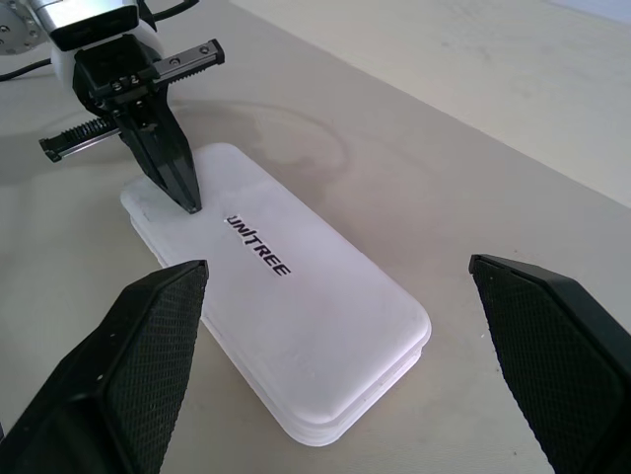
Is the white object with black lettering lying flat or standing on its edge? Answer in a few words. It is lying flat.
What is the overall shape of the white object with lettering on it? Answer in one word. Rectangular
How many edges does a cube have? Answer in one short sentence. A cube has 12 edges.
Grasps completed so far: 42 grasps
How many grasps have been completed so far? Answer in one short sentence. 42 grasps have been completed so far.
Which is the more faraway one, the spot at (x=296, y=327) or the point at (x=509, y=244)? The point at (x=509, y=244)
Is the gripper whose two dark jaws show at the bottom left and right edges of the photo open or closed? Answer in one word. Open
